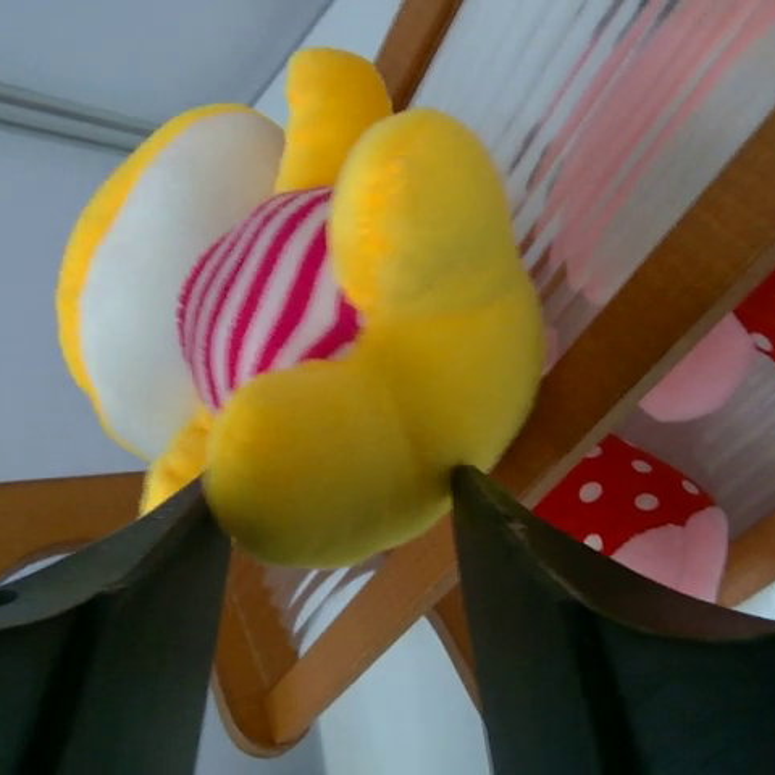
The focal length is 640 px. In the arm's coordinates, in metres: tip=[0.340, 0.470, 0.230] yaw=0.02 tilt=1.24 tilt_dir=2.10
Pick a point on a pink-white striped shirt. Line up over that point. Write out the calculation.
Pink-white striped shirt: pixel (328, 323)
Spot straight below the gripper: (676, 470)
Gap right in the image ≈ 0.016 m (as if seen from straight overhead; perspective puts the point's pixel left of the landing spot)
Gap up in the image ≈ 0.033 m
Image right, in the arm's axes = (cos(yaw), sin(yaw)) = (cos(0.02), sin(0.02)) = (1.000, 0.020)
Image up, in the arm's axes = (-sin(yaw), cos(yaw)) = (-0.020, 1.000)
Move = gap right × image right + gap up × image up = 0.016 × (1.000, 0.020) + 0.033 × (-0.020, 1.000) = (0.015, 0.033) m
Target = tip + move = (0.340, 0.470) + (0.015, 0.033) = (0.355, 0.503) m
Distance to move = √(0.015² + 0.033²) = 0.036 m
Lined up already (within 0.02 m)? 0.036 ≥ 0.02, so no
